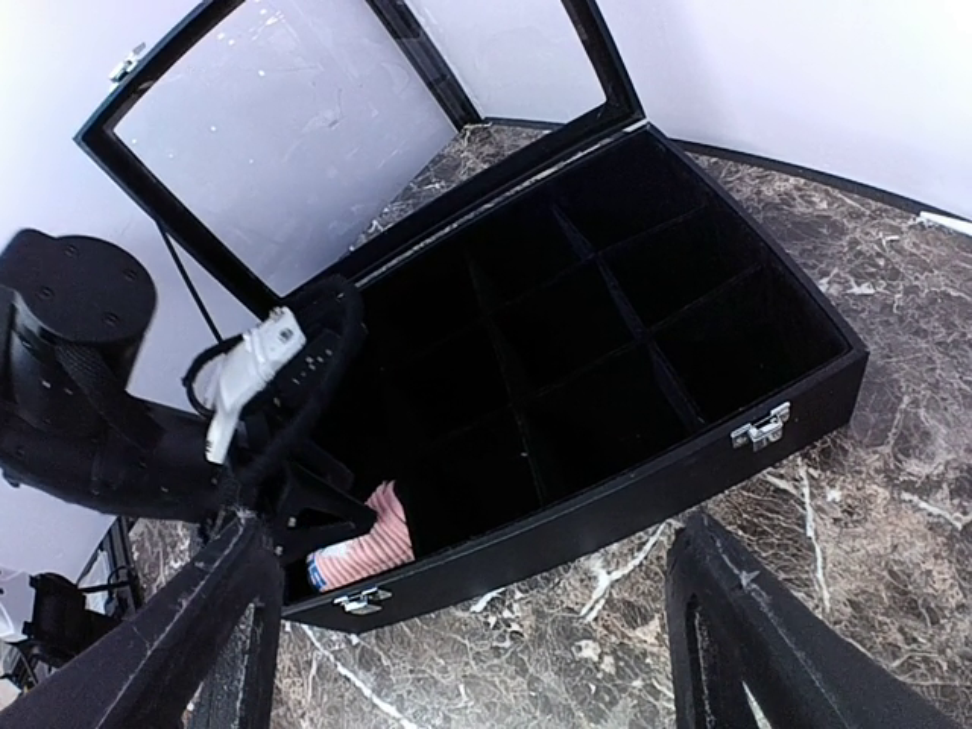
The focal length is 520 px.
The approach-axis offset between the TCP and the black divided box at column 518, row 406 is 7.3in.
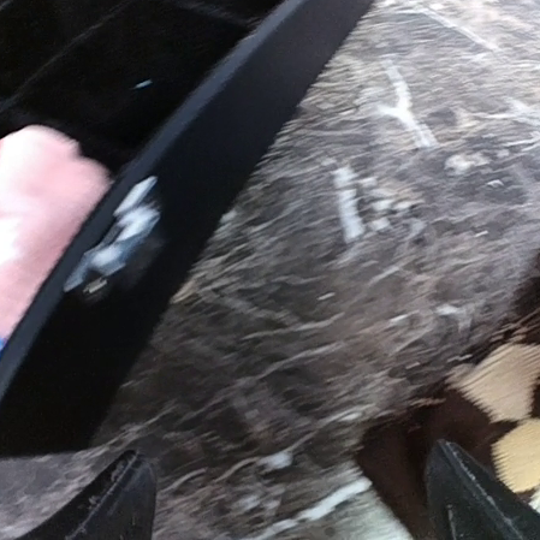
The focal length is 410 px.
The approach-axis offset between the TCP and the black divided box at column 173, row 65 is 5.9in.
